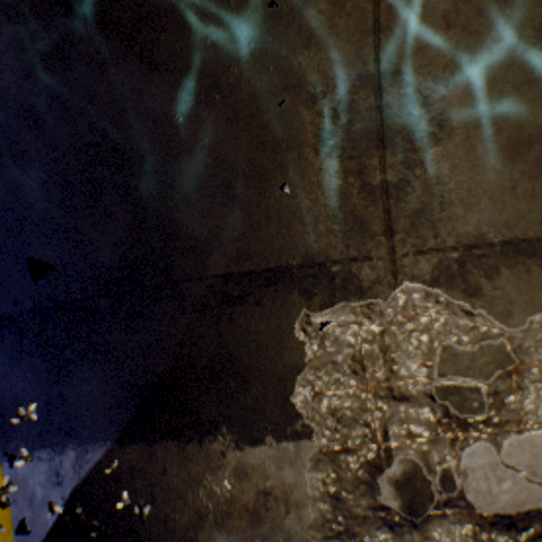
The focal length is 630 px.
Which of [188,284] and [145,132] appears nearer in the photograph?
[145,132]

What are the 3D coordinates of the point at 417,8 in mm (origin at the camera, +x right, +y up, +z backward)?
(754, 1375, -3176)

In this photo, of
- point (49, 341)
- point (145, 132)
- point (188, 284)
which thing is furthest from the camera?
point (49, 341)

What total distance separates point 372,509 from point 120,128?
254cm

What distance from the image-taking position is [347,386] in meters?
3.69

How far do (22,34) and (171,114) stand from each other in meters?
0.91

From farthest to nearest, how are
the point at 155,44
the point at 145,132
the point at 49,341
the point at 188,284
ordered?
1. the point at 49,341
2. the point at 188,284
3. the point at 145,132
4. the point at 155,44

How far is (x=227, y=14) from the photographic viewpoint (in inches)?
123

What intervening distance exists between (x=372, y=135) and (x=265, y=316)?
1211 mm

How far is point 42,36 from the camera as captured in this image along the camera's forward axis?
3209 mm

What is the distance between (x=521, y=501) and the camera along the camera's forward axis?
11.8 feet

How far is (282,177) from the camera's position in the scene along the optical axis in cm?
360

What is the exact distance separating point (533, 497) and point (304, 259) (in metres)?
1.76

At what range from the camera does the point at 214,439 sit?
3671 millimetres

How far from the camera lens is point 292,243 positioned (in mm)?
3697

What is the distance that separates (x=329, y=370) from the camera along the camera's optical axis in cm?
370

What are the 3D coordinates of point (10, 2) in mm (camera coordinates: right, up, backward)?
(-1368, 1407, -3068)

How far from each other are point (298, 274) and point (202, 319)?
62 centimetres

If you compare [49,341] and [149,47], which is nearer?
[149,47]

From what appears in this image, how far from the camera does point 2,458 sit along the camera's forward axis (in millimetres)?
4531

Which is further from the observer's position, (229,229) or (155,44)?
(229,229)

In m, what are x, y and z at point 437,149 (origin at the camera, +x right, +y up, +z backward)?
(0.94, 0.71, -3.58)

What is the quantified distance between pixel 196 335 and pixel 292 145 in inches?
48.9
